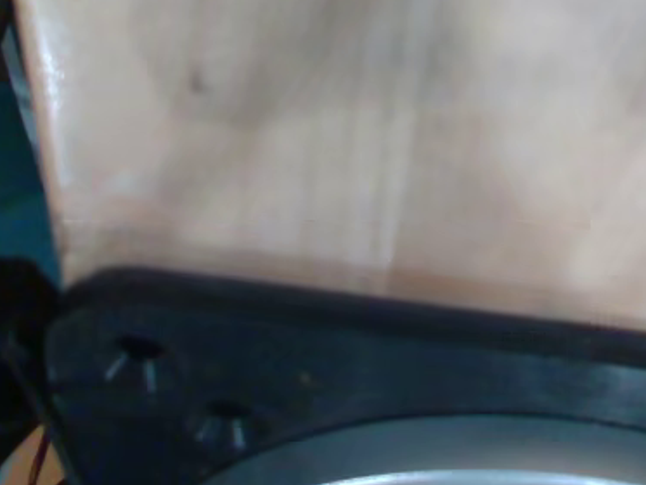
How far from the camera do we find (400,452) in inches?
5.45

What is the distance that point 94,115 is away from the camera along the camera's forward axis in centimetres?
11.4

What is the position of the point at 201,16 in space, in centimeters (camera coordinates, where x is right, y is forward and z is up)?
(-1.2, 10.3, 2.2)

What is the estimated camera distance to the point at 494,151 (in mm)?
111

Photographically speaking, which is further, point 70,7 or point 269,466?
point 269,466

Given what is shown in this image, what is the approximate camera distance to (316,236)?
4.87 inches

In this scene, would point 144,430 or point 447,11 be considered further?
point 144,430

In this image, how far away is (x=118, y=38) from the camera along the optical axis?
106 millimetres

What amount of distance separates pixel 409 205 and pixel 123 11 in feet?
0.123

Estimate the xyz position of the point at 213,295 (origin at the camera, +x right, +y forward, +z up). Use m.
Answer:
(-0.013, 0.129, -0.006)

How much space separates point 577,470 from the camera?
0.444ft

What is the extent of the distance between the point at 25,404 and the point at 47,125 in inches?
1.79

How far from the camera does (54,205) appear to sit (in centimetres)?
12.5

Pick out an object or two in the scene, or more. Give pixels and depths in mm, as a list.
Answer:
- black mounting plate (508, 357): 127 mm

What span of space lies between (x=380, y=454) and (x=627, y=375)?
34 millimetres

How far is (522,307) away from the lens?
0.129 metres
